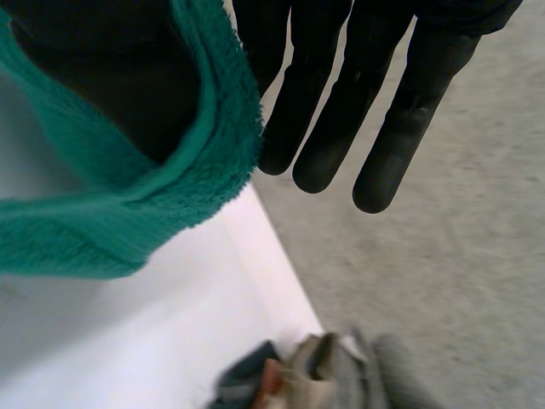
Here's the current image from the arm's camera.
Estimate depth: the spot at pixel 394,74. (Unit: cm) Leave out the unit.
58.9
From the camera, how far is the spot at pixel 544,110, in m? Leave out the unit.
0.518
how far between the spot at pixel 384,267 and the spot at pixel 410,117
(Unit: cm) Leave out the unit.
56.5
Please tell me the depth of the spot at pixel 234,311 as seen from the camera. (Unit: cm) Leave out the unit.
45.4
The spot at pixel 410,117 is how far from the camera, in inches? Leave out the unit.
4.5
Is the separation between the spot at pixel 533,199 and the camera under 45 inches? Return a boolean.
true
